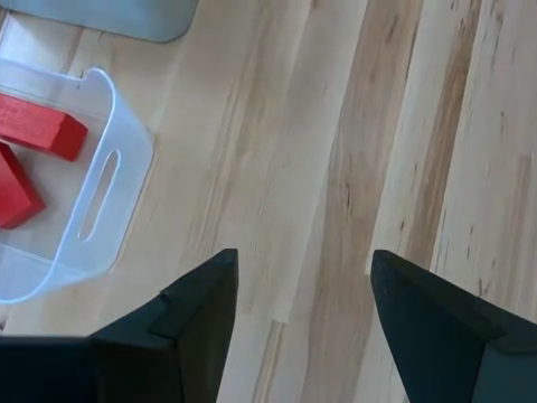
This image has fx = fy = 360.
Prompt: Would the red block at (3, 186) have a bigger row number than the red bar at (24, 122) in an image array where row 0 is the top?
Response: yes

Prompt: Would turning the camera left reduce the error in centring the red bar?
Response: yes

